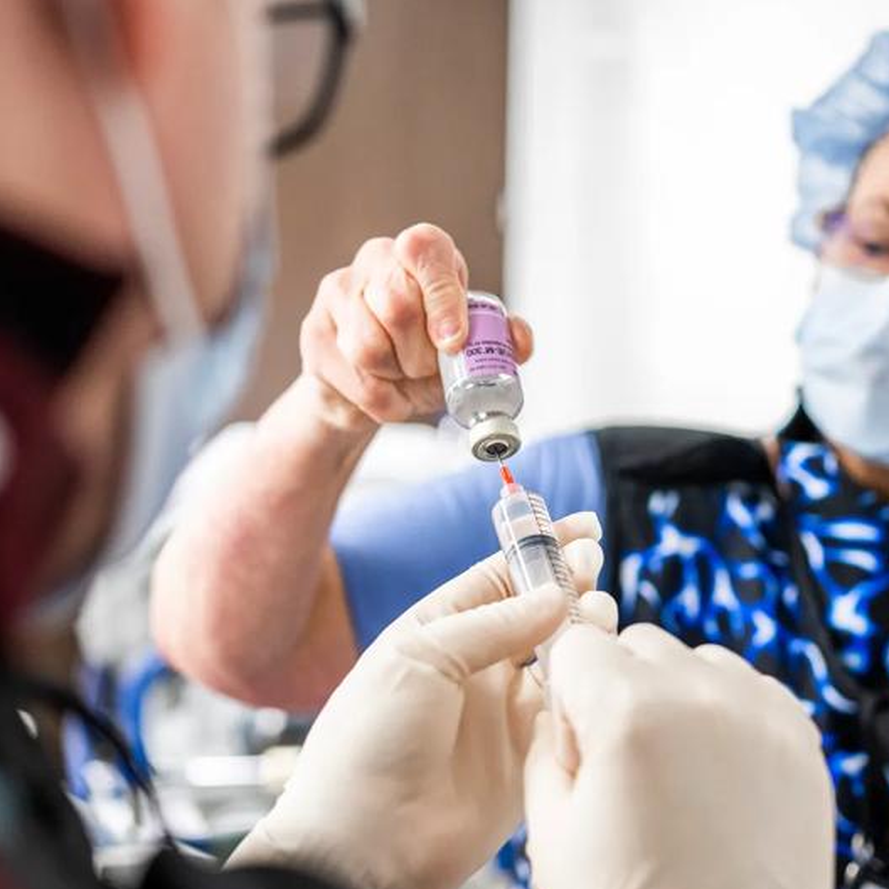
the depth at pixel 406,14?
81.7 cm
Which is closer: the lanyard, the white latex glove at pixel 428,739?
the white latex glove
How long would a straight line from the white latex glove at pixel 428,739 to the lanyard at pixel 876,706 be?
26.6 cm
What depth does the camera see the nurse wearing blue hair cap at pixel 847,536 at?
90.7 cm
